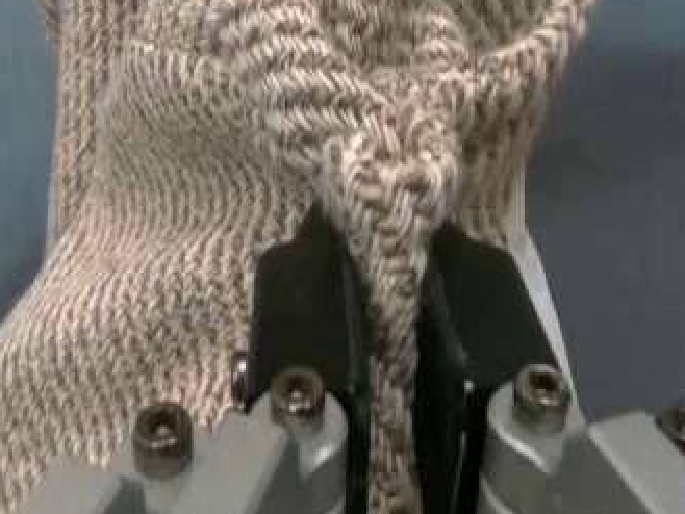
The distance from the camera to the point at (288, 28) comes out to 13.0 cm.
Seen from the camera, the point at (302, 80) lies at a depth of 12.7 cm.
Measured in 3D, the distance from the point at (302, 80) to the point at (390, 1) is 2.2 cm.
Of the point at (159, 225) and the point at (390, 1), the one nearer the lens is the point at (390, 1).
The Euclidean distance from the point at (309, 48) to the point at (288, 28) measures 0.5 cm.
